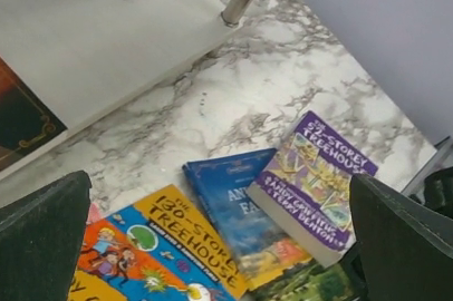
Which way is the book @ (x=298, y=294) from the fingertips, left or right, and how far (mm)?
The side-to-side move that centers the gripper on the book @ (x=298, y=294) is 68 millimetres right.

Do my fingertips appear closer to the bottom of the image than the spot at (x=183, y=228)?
No.

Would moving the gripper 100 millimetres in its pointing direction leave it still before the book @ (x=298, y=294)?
No.

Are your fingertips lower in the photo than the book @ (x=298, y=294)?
No.

